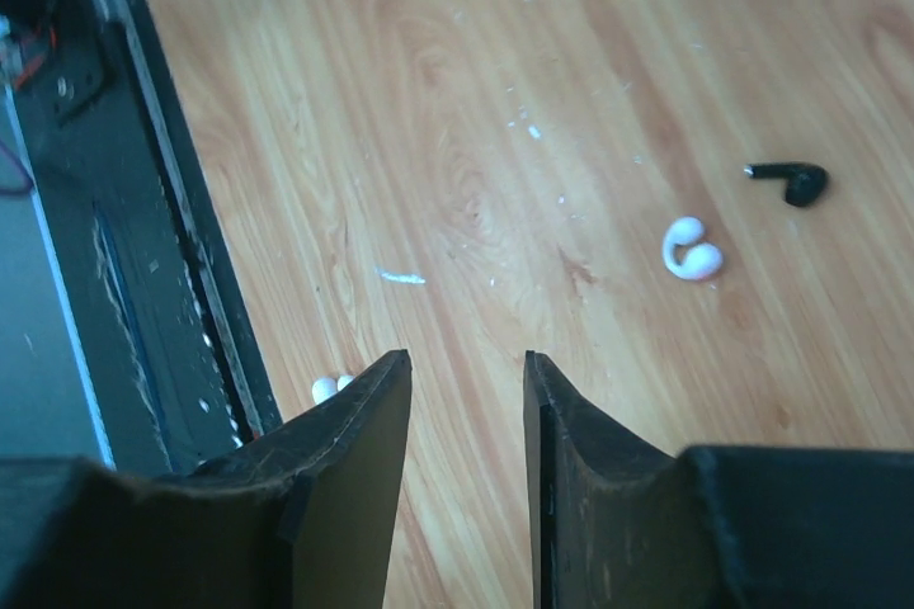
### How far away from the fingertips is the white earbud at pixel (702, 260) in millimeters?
Around 140 mm

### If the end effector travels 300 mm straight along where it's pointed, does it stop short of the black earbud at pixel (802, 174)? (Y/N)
N

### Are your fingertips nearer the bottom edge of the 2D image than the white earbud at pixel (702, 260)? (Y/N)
Y

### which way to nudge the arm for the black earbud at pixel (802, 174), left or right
Right

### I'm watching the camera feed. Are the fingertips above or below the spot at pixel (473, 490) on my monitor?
Above

